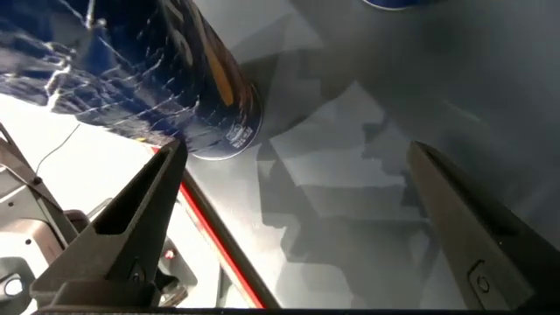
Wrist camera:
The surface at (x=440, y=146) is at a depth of 8.2 inches.
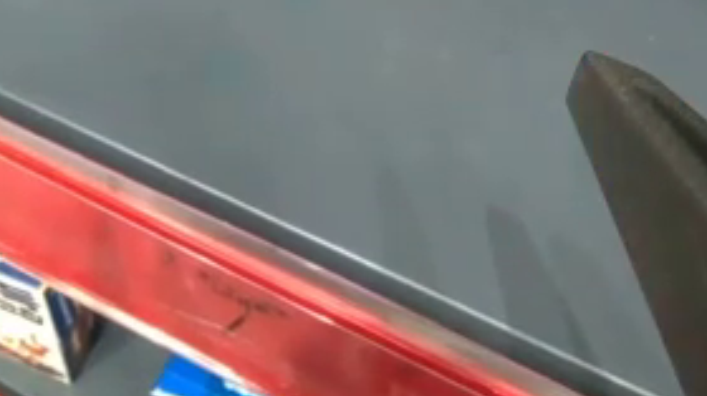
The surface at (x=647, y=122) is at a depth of 4.5 inches.
